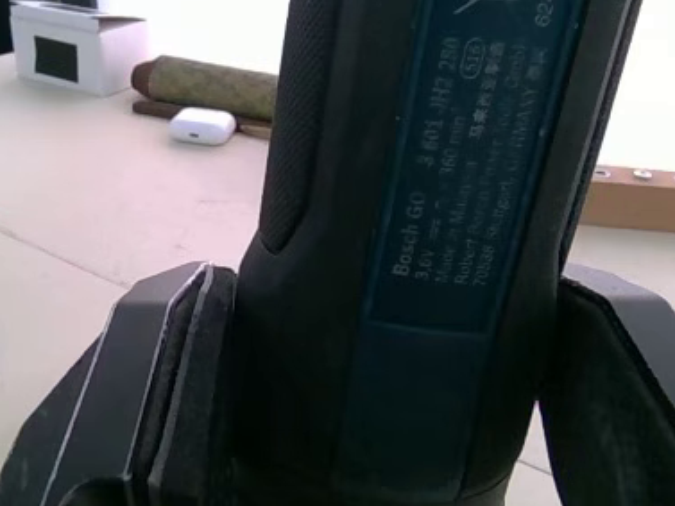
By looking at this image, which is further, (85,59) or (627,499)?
(85,59)

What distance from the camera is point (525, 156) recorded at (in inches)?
2.68

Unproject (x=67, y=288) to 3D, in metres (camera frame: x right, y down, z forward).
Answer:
(-0.140, 0.019, 0.352)

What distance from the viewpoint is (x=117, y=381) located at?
0.064 metres

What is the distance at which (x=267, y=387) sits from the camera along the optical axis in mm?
80

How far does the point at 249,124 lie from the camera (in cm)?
58.0

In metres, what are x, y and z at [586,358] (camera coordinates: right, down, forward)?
(0.027, 0.011, 0.078)

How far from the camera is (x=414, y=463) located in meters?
0.079

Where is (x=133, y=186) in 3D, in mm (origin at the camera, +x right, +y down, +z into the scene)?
(-139, -45, 467)

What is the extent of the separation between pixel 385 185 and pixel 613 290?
0.031m

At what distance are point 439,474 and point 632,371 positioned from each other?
0.079 feet

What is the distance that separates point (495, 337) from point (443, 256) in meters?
0.011

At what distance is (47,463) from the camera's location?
0.191 ft

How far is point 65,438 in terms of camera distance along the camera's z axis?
60mm

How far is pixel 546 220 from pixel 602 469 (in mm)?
26

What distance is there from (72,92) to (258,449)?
2.014ft

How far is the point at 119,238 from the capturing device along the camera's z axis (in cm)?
40.4

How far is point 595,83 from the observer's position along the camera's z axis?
67mm

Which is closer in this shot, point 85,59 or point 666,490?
point 666,490

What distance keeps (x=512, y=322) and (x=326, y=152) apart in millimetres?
27

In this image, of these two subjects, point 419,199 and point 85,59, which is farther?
point 85,59
